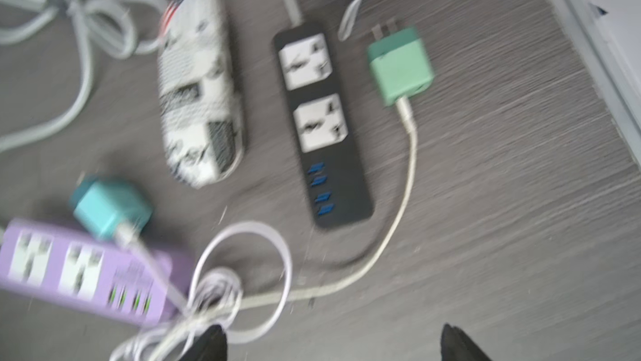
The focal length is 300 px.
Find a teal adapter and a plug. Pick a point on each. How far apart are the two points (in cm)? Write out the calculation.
Teal adapter: at (106, 203), depth ≈ 24.2 cm
Plug: at (400, 66), depth ≈ 24.6 cm
Difference in the image plane ≈ 25.8 cm
Depth difference = 24.6 − 24.2 = 0.4 cm
Total distance = √(difference in the image plane² + depth difference²) = √(25.8² + 0.4²) = 25.8 cm
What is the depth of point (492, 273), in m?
0.238
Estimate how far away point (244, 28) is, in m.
0.289
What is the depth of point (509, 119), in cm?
25.1
